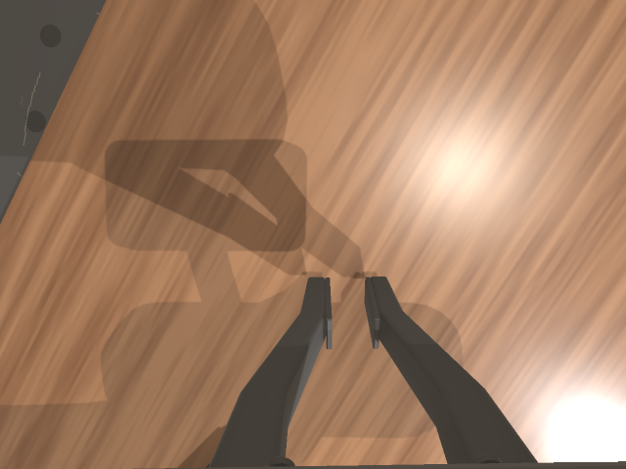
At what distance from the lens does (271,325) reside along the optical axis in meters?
0.179

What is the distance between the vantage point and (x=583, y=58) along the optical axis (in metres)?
0.157

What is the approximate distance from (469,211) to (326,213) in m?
0.057

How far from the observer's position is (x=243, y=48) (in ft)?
0.546

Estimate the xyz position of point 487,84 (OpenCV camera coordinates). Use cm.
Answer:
(6.7, -5.7, 16.1)

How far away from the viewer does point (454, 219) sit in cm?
16.8

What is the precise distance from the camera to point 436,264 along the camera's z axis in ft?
0.559

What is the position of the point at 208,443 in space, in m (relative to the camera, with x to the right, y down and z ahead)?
(-0.045, 0.092, 0.188)

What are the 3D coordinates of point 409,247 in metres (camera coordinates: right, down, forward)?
(0.039, 0.005, 0.171)

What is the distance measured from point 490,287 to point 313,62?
114mm

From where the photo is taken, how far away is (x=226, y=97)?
16.9 centimetres

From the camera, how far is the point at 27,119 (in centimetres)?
17.9

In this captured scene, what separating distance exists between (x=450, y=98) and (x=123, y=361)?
0.571ft

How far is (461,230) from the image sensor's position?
16.8 centimetres

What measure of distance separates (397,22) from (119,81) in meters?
0.111

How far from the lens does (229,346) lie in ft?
0.597
